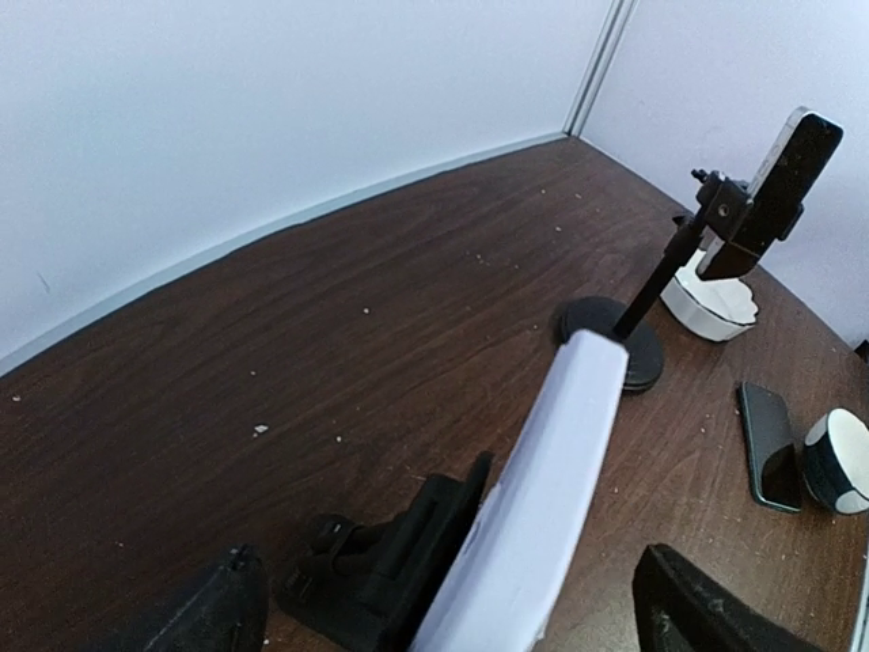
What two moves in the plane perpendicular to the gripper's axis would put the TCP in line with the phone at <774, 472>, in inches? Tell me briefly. It's 12.6 in to the right and 7.1 in down.
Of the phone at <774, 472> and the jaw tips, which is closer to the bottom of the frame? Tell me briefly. The jaw tips are closer to the bottom edge than the phone at <774, 472>.
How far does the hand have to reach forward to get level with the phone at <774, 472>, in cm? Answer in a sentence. Ignoring sideways offset, the phone at <774, 472> is ahead of the fingertips along the gripper's pointing direction by 21.4 cm.
